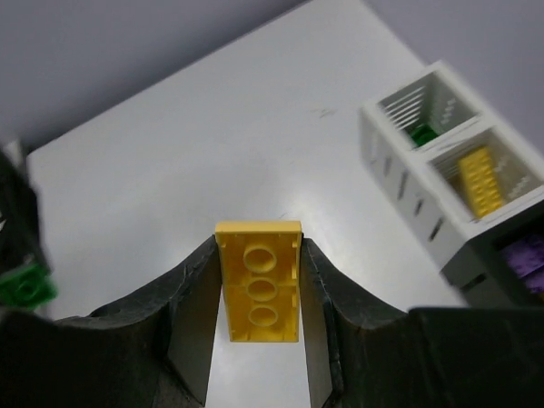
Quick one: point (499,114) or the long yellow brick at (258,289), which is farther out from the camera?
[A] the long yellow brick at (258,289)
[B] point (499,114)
[B] point (499,114)
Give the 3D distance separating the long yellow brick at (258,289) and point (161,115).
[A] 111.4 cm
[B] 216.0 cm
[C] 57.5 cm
[C] 57.5 cm
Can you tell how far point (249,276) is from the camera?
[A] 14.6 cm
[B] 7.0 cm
[A] 14.6 cm
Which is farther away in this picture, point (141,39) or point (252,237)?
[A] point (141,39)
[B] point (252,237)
[A] point (141,39)
